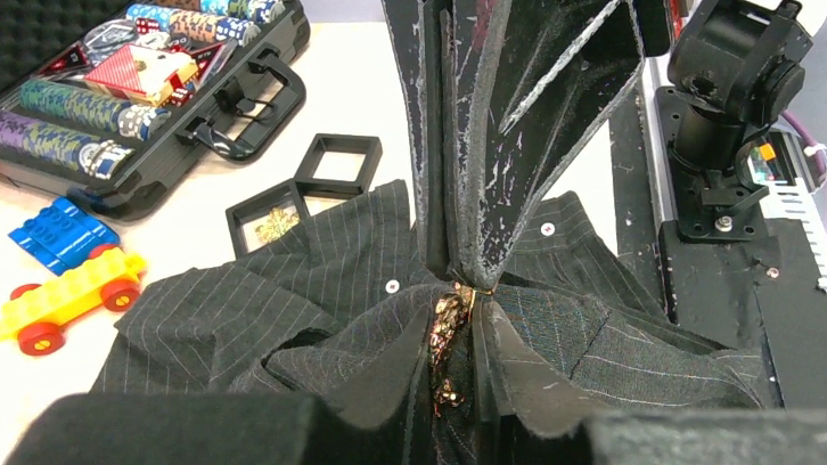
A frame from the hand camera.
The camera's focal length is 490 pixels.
Operator: If you push the yellow toy car sideways from its left side, as seen from the camera, does it move toward the gripper or away from the gripper?
Robot: Toward the gripper
Operator: If I slice the image with a vertical cut through the gripper, which piece, right or left, would contain the blue block located at (60, 234)?
Robot: Left
Operator: If I tell the robot to shift its gripper rightward in the camera frame, will that help it reach the yellow toy car?
Robot: No
